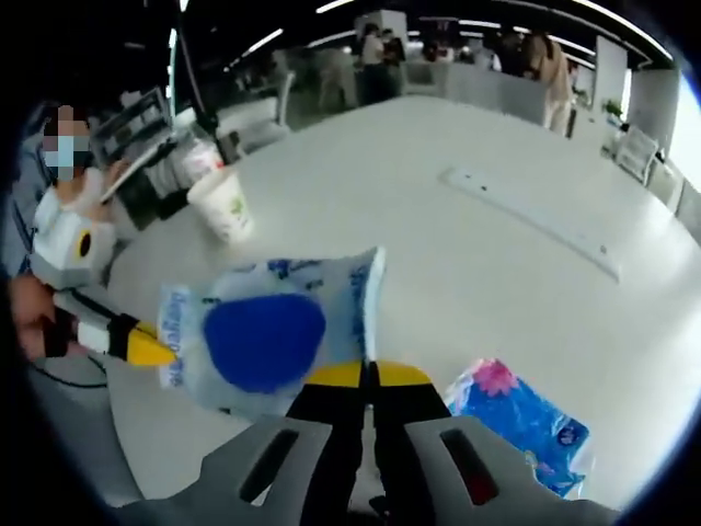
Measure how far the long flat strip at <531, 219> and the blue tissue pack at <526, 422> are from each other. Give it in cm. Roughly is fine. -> roughly 23 cm
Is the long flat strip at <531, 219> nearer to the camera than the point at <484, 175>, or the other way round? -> the long flat strip at <531, 219>
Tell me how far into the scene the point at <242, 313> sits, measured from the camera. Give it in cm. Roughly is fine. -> roughly 17 cm
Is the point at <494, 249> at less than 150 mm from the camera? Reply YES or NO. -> NO
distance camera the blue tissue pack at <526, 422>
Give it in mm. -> roughly 92 mm
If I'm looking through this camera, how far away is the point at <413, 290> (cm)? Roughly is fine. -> roughly 19 cm
